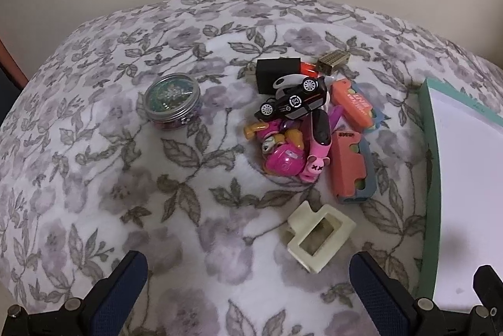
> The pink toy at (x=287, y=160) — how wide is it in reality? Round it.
about 3 cm
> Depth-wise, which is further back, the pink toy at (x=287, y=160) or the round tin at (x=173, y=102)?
the round tin
